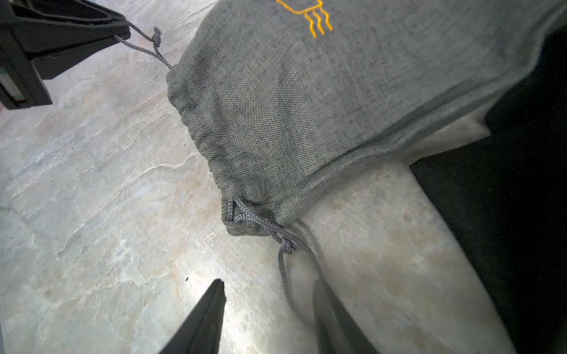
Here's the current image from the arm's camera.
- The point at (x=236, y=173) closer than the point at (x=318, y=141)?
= No
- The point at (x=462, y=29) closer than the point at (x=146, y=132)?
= Yes
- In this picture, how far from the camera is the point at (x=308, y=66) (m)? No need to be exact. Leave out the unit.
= 0.12
